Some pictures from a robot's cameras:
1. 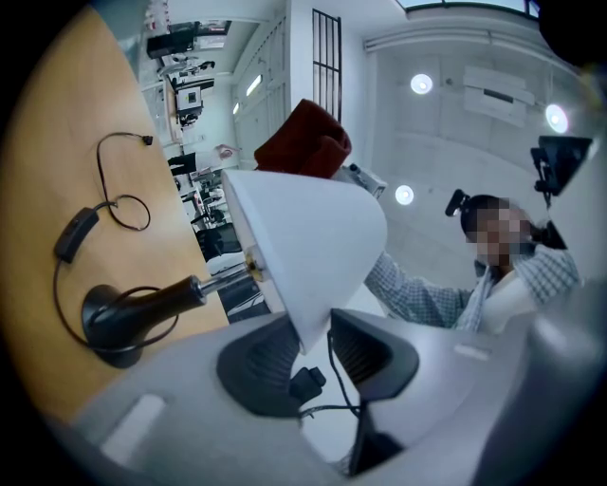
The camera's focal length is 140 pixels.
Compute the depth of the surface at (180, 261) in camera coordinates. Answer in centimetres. roughly 36.7cm
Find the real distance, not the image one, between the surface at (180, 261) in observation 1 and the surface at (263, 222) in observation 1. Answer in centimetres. roughly 49.0cm
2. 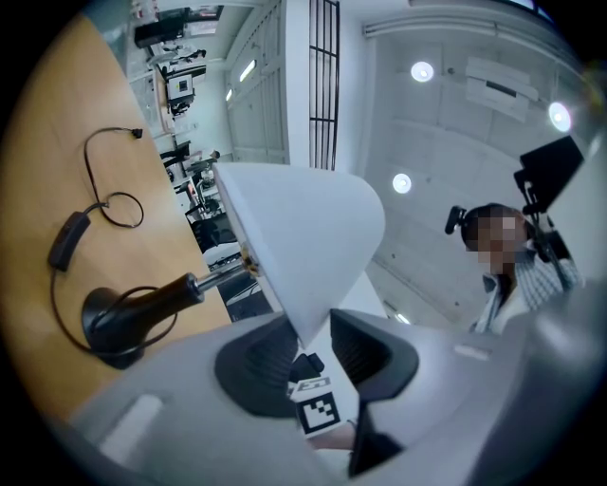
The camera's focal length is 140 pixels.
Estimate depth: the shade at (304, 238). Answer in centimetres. roughly 9.6cm
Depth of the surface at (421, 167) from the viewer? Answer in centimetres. roughly 243.8cm
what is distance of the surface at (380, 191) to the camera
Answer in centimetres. roughly 351.0cm
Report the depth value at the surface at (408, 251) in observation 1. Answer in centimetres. roughly 340.5cm
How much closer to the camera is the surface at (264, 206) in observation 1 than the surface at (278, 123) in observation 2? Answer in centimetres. 233.2cm
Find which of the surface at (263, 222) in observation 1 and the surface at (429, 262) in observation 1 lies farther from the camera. the surface at (429, 262) in observation 1
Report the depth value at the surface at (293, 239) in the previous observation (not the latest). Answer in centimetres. roughly 9.6cm
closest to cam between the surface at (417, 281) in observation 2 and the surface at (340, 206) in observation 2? the surface at (340, 206) in observation 2
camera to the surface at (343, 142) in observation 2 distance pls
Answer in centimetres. roughly 305.2cm
